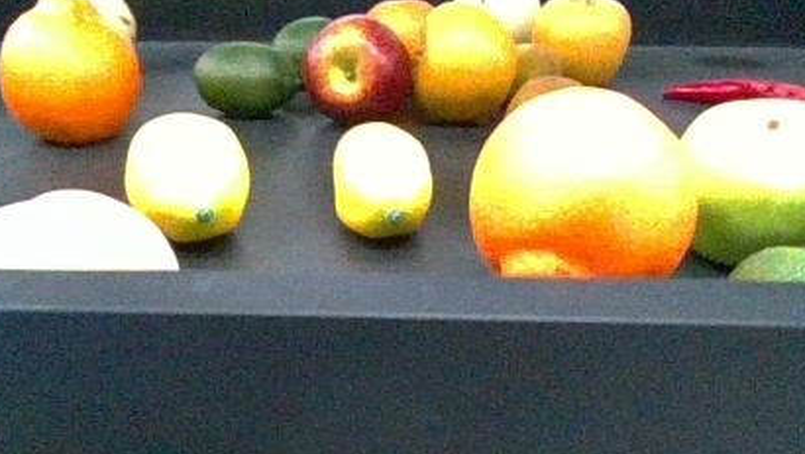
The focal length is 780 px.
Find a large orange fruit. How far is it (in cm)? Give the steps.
Pixel: (584, 185)
Endpoints: (472, 179), (688, 179)
Size in pixels = 688 - 472 = 216 px
True size ≈ 8.4 cm
Distance = focal length × true size / size in pixels = 780 × 8.4 / 216 = 30.3 cm
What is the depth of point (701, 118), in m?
0.369
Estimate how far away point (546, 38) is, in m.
0.652
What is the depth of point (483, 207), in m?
0.320
